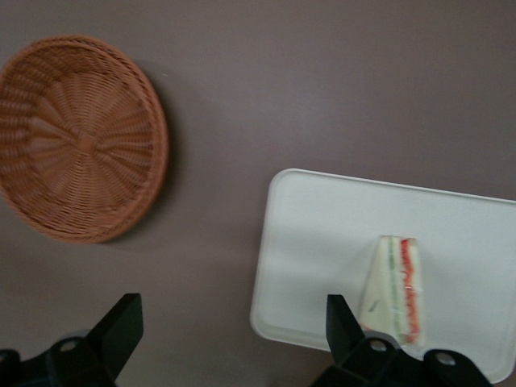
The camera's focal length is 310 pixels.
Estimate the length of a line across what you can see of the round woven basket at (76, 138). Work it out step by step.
Physical size ≈ 28.4 cm
Edges: (84, 37), (84, 243)
Apparent size = 243 - 37 = 206 px
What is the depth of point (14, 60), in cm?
43.6
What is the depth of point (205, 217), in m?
0.484
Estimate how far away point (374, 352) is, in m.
0.099
